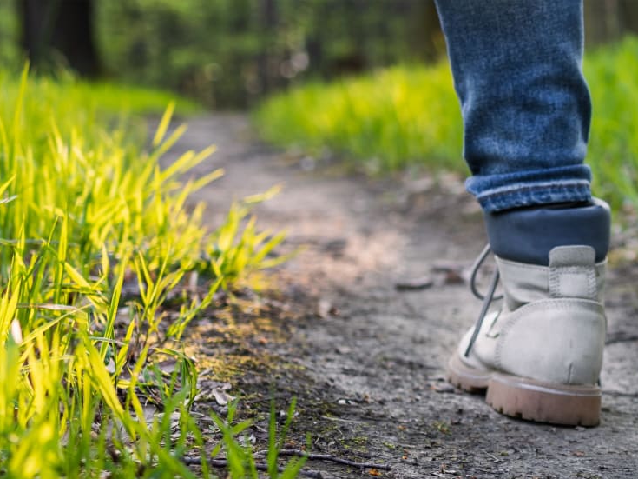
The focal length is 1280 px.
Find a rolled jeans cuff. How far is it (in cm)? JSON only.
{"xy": [530, 188], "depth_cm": 102.9}
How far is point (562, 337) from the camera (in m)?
1.029
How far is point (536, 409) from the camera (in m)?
1.026
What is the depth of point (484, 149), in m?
1.049
